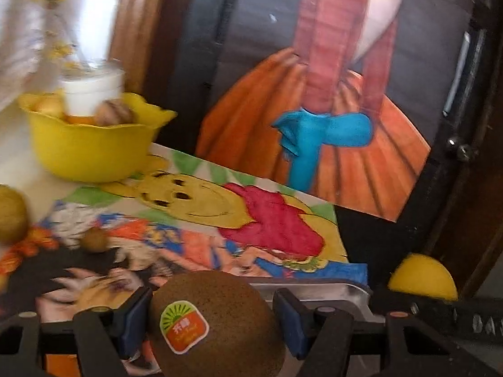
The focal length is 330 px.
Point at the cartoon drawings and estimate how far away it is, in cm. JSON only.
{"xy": [210, 212], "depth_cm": 44.6}
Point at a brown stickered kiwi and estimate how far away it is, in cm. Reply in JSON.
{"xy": [215, 329], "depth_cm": 12.0}
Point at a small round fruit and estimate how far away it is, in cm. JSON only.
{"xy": [94, 239], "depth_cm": 30.5}
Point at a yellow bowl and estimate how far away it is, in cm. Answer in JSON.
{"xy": [91, 145], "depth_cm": 36.8}
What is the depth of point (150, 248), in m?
0.335
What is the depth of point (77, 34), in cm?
47.9
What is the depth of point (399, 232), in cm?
86.7
